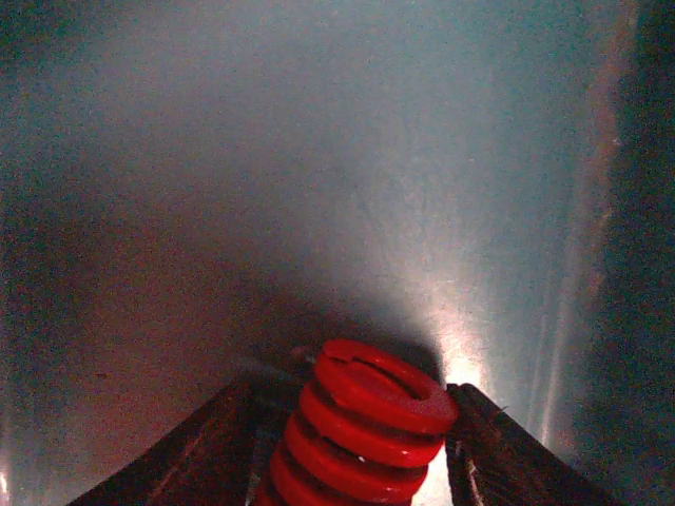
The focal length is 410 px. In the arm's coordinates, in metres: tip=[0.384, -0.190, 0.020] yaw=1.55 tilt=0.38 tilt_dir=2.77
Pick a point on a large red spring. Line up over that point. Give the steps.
Large red spring: pixel (360, 443)
Where the gripper would land: (347, 402)
Gap right in the picture ≈ -0.001 m
Gap up in the picture ≈ 0.004 m
Picture right, in the arm's axes = (cos(yaw), sin(yaw)) = (cos(1.55), sin(1.55)) = (0.021, 1.000)
Picture up, in the arm's axes = (-sin(yaw), cos(yaw)) = (-1.000, 0.021)
Move = gap right × picture right + gap up × picture up = -0.001 × (0.021, 1.000) + 0.004 × (-1.000, 0.021) = (-0.004, -0.001) m
Target = tip + move = (0.384, -0.190) + (-0.004, -0.001) = (0.380, -0.191) m
Length of the move = √((-0.004)² + (-0.001)²) = 0.004 m
Lined up before moving (within 0.02 m)? 0.004 < 0.02, so yes
